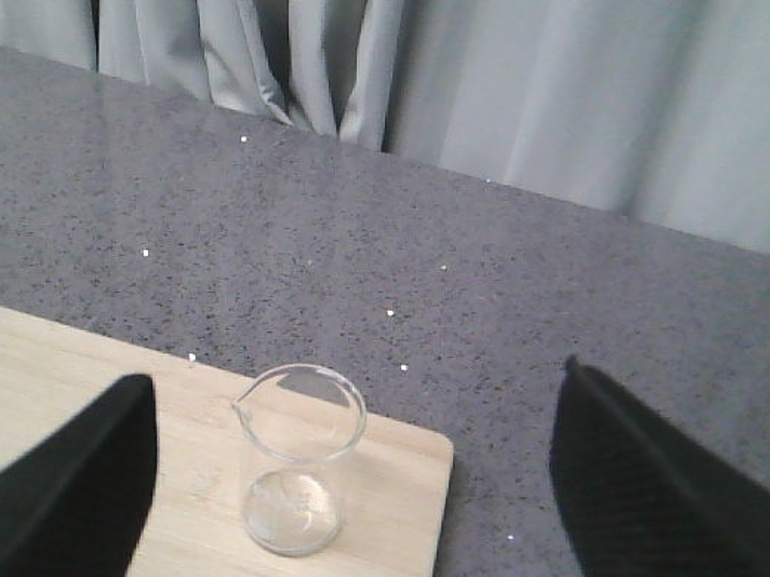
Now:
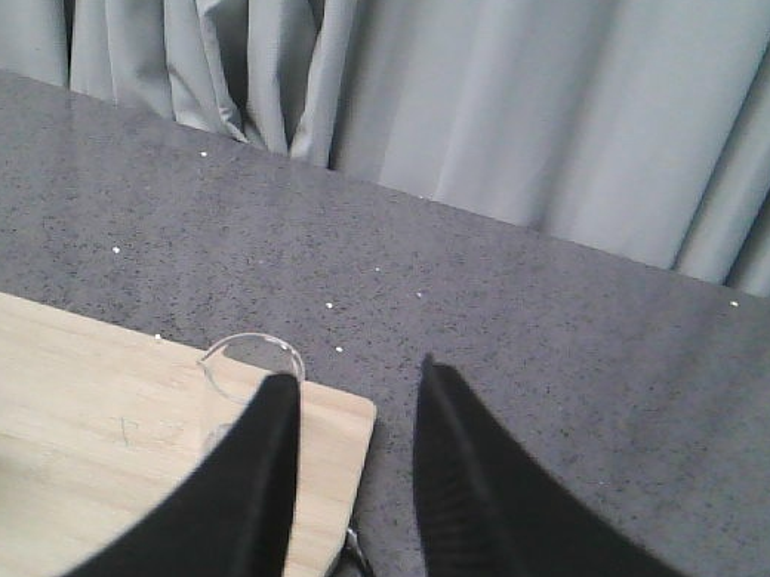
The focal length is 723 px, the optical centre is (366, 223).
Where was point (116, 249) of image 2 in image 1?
[145, 251]
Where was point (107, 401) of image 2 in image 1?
hidden
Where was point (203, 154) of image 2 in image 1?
[243, 139]
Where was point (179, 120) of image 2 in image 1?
[217, 102]
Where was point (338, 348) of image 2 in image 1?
[402, 366]
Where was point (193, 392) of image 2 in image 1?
[231, 431]
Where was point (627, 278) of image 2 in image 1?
[737, 271]
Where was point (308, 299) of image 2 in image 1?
[365, 306]
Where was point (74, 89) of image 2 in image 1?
[103, 71]
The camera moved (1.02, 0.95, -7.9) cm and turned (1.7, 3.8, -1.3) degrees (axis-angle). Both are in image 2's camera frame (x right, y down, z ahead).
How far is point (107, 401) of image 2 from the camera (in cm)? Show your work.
Same point in image 1: hidden, so can't triangulate
Depth by eye ≈ 39.1 cm
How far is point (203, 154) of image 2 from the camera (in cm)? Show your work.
Same point in image 1: (243, 139)
Lens distortion: small
With the camera's turn undone = (243, 139) rotated by (-1.7, -3.8, 1.3) degrees = (195, 156)
Disparity in x = 195 - 203 = -8 px, too small to triangulate
Depth by eye ≈ 69.6 cm
